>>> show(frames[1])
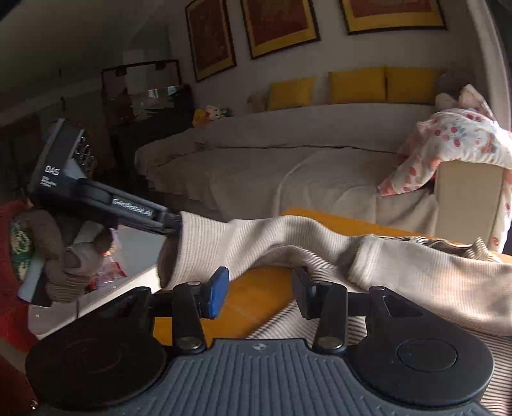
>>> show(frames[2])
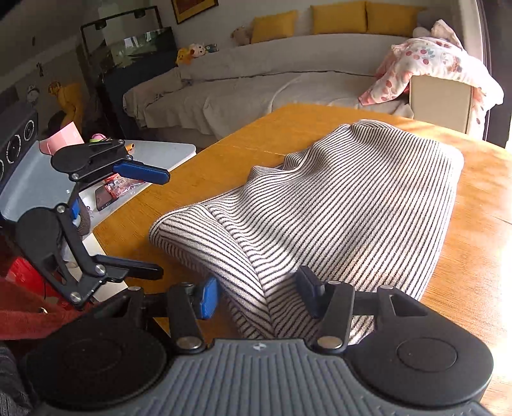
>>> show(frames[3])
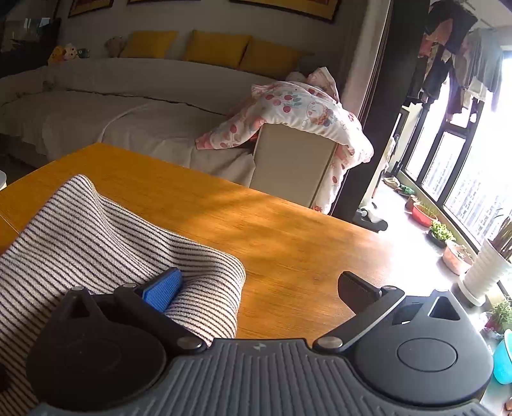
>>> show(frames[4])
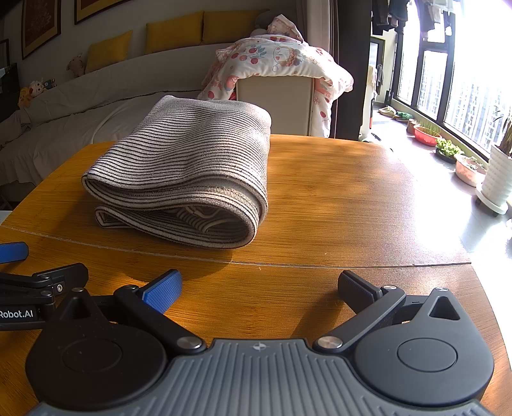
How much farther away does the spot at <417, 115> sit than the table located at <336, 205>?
~7.0 ft
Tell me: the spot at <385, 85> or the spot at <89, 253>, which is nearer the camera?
The spot at <89, 253>
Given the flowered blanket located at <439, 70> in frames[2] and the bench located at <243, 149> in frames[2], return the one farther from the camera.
The flowered blanket
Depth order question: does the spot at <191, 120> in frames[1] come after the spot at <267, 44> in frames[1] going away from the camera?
Yes
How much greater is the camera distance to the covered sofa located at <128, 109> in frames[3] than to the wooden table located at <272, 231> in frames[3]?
~1.9 ft
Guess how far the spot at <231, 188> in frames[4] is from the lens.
~0.5 ft
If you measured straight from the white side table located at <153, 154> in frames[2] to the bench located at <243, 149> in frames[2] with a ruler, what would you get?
~1.9 ft
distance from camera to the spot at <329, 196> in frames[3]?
~2.7 ft
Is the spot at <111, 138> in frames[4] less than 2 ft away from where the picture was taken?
No
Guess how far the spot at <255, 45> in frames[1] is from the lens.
~5.6 ft
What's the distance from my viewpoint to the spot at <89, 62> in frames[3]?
~4.0 ft
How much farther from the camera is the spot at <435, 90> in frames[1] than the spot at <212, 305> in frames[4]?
2.5 ft
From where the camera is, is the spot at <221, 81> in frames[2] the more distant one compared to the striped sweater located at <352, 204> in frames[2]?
Yes
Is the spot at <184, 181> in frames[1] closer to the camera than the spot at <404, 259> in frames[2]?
No
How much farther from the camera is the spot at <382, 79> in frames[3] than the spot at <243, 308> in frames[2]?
2.5 ft
